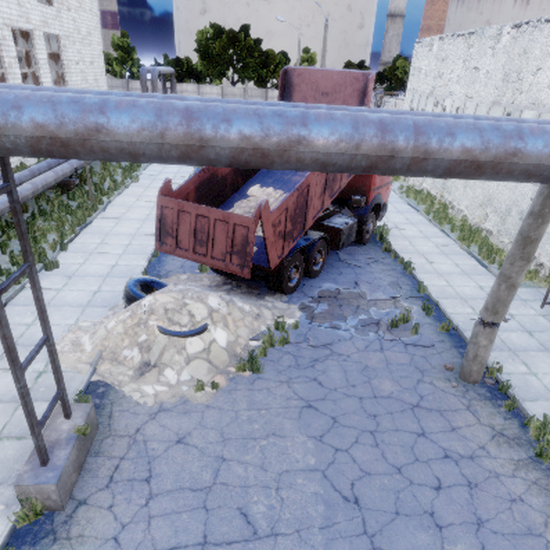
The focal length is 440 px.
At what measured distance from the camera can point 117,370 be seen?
9334mm

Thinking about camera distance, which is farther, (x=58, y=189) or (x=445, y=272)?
(x=58, y=189)

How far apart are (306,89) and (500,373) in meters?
10.6

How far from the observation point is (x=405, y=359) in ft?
33.9

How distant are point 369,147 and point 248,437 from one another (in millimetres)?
5407

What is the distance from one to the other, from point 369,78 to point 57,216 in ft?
41.8

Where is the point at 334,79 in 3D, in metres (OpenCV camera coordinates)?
(1.87, -5.87, 14.68)

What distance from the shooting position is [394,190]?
27349 mm

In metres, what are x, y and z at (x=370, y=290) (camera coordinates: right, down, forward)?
(3.01, 0.55, 13.85)

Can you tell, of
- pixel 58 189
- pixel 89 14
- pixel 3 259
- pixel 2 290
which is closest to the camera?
pixel 2 290

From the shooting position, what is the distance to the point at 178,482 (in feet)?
22.0

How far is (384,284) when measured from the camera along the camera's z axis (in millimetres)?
14426

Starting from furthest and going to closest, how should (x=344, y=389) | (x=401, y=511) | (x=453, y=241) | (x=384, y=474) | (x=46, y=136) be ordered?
(x=453, y=241)
(x=344, y=389)
(x=384, y=474)
(x=401, y=511)
(x=46, y=136)

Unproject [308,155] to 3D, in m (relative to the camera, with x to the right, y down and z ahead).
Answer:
(0.34, -1.14, 4.59)

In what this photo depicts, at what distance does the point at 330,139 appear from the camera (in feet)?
14.9

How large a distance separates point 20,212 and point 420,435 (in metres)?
7.33

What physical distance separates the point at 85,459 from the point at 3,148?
4.93m

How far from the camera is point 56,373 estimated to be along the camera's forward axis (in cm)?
674

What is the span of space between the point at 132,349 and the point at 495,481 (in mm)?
7616

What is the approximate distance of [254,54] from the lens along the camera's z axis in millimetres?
60907

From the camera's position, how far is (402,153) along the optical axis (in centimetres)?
460

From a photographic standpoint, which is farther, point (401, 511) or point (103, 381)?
point (103, 381)
